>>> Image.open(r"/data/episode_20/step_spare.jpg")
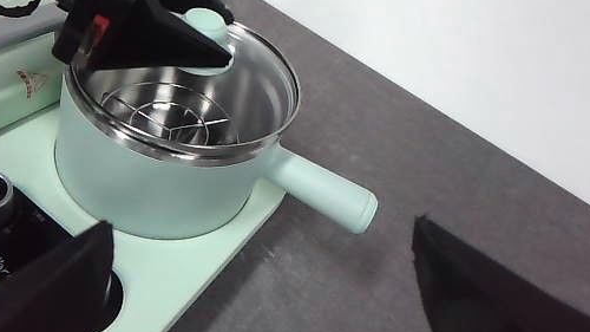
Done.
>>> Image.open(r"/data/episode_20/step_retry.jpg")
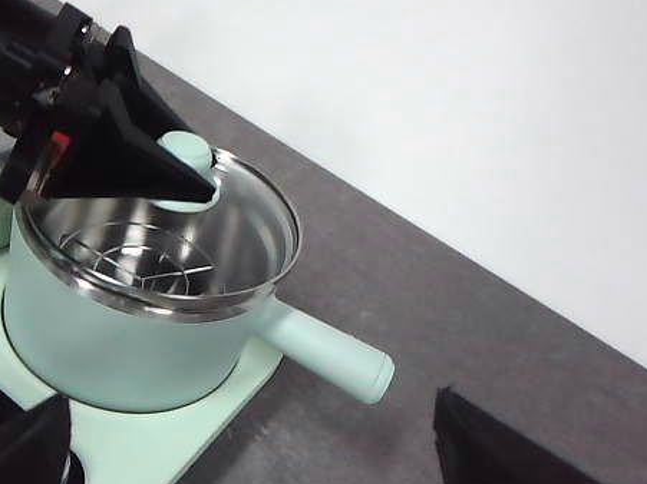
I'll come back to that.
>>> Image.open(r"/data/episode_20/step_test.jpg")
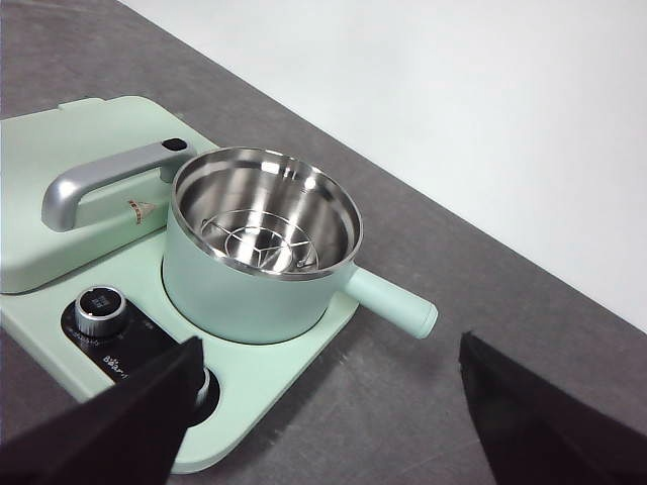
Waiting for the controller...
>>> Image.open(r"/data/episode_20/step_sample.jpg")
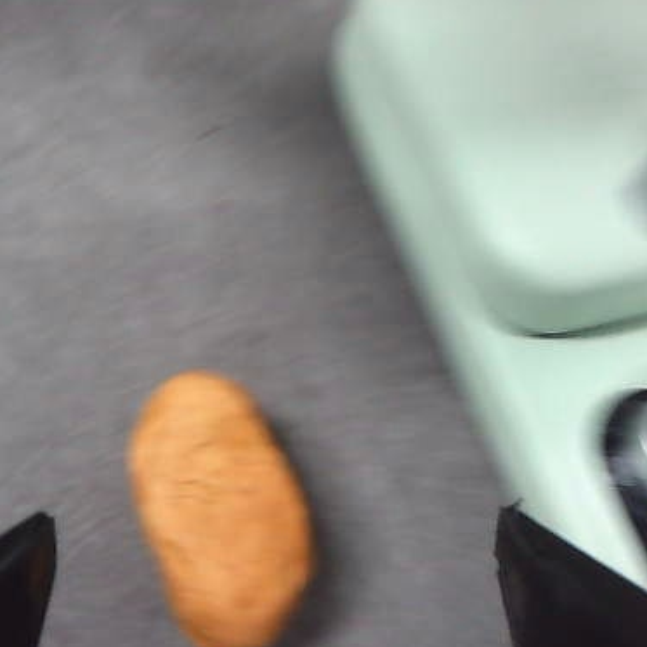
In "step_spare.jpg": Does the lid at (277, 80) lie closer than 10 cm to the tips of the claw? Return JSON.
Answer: {"value": false}
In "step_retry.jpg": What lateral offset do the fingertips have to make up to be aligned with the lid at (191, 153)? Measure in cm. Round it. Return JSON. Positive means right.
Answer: {"right_cm": -3}
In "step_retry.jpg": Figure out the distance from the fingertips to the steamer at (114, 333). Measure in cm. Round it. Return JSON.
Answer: {"value_cm": 21}
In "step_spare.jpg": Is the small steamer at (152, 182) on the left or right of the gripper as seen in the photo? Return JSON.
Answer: {"value": "left"}
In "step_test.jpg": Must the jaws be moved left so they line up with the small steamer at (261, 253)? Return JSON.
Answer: {"value": true}
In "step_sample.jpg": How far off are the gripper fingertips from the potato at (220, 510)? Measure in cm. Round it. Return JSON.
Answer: {"value_cm": 12}
